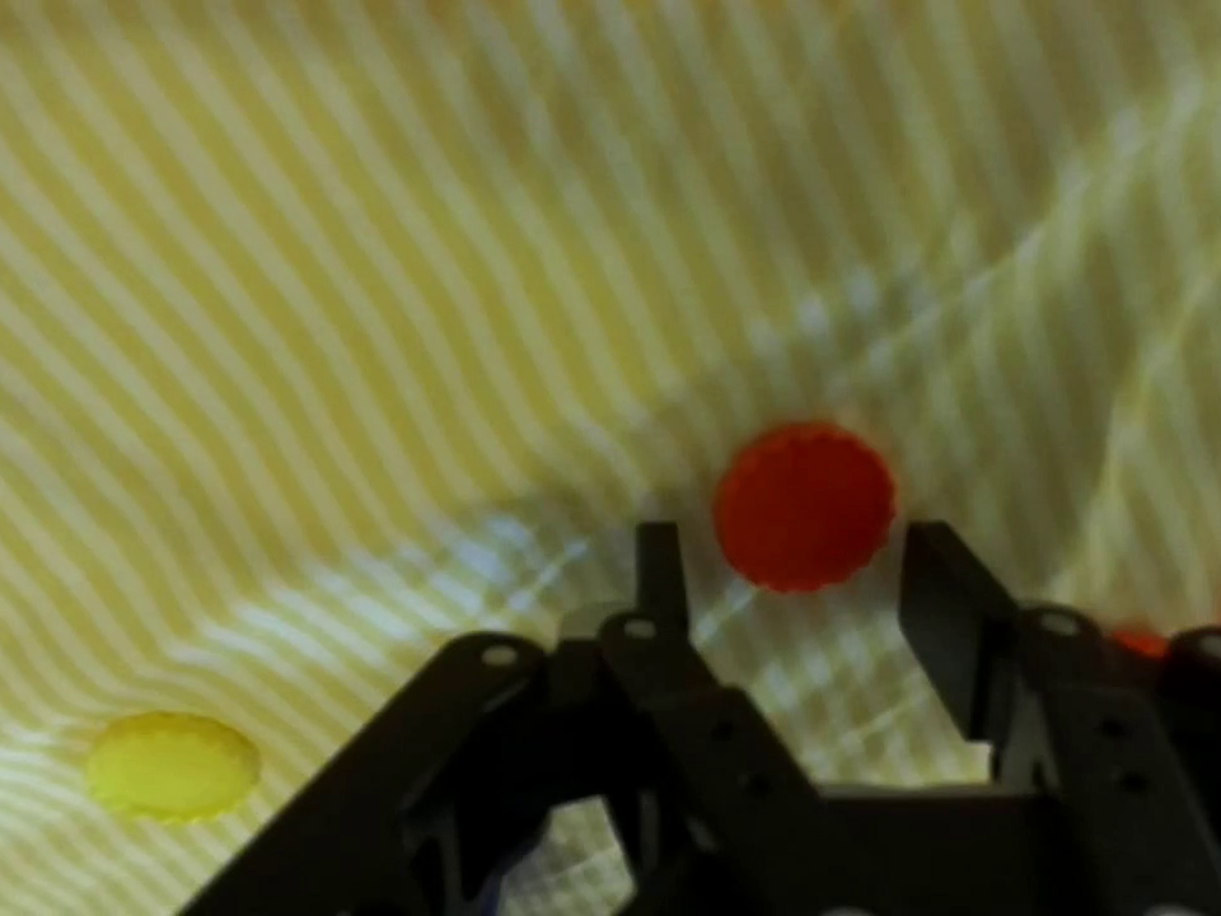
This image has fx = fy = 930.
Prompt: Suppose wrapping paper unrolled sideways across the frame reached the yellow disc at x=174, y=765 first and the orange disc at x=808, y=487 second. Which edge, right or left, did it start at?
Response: left

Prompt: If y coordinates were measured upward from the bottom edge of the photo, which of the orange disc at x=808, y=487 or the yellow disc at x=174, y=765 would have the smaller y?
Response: the yellow disc

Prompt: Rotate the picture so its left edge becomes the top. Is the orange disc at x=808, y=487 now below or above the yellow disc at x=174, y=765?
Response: below

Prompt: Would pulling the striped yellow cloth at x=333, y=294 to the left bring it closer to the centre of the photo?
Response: no

